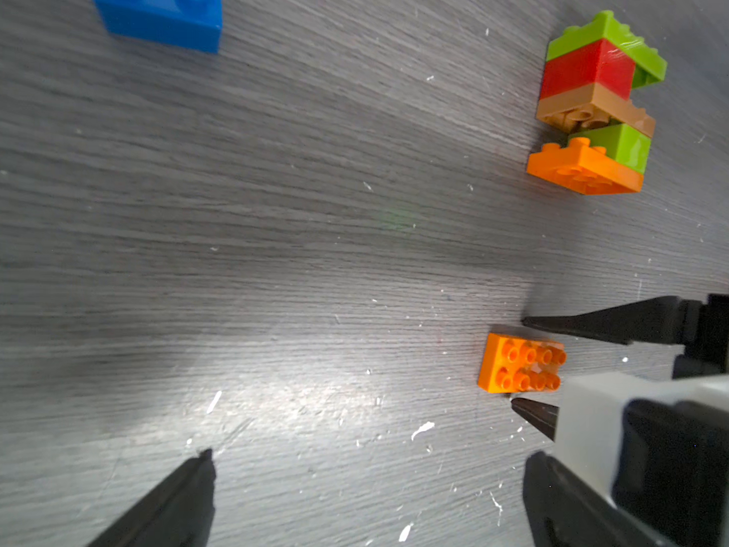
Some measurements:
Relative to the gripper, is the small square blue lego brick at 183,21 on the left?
Yes.
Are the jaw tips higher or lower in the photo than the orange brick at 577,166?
Lower.
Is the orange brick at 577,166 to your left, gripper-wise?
No.
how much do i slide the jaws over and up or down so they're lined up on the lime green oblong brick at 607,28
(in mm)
right: 118; up: 120
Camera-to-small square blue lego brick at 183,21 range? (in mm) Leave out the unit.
97
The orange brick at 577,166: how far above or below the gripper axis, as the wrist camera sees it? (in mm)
up: 62
